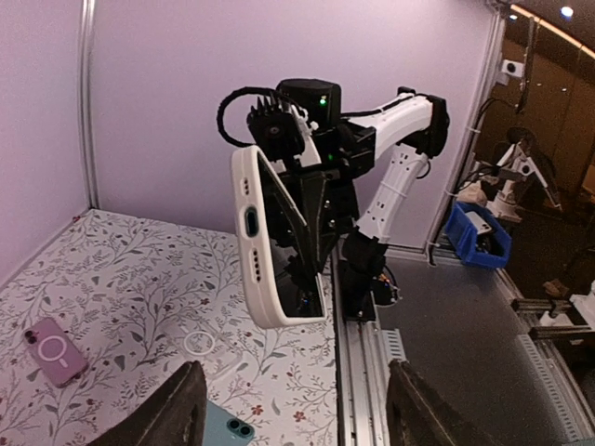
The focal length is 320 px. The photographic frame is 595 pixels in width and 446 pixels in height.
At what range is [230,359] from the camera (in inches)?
19.02

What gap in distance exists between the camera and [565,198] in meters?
3.220

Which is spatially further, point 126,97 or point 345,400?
point 126,97

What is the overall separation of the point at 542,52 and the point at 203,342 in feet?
13.742

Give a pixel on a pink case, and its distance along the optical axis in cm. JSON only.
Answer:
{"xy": [54, 350], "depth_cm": 39.3}

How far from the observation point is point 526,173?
0.731m

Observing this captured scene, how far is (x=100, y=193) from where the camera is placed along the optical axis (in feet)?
2.787

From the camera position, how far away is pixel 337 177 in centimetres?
28.2

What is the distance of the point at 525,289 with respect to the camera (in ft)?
6.976

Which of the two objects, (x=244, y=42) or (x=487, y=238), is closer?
(x=244, y=42)

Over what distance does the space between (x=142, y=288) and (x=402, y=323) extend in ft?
1.771

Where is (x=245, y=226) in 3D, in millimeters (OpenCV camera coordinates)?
(-18, 3, 115)

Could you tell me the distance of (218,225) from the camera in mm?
871

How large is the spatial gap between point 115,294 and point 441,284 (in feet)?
2.511

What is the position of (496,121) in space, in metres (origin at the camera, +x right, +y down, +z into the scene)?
(2.241, -1.079, 2.913)

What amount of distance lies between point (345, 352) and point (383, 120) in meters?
0.398

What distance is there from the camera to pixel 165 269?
25.66 inches

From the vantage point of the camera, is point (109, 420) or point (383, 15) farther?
point (383, 15)
